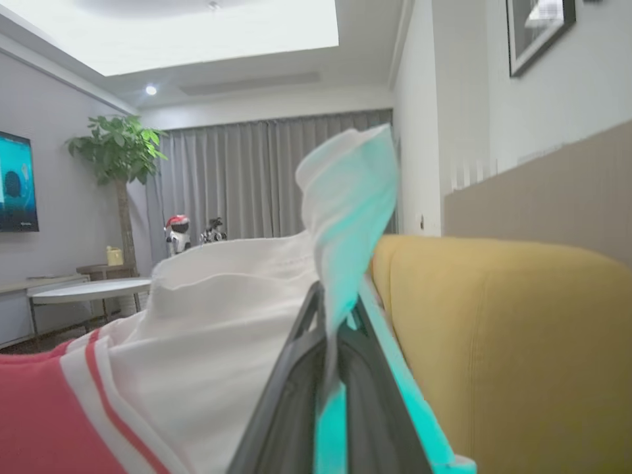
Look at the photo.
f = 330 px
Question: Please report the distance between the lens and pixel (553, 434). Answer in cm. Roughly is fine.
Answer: 44cm

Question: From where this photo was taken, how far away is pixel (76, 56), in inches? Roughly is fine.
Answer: 117in

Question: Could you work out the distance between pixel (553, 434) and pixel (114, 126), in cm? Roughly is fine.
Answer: 394cm

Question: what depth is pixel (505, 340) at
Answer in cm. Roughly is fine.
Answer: 46cm

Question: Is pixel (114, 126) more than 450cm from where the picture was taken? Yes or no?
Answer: no

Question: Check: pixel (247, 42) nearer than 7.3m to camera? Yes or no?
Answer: yes

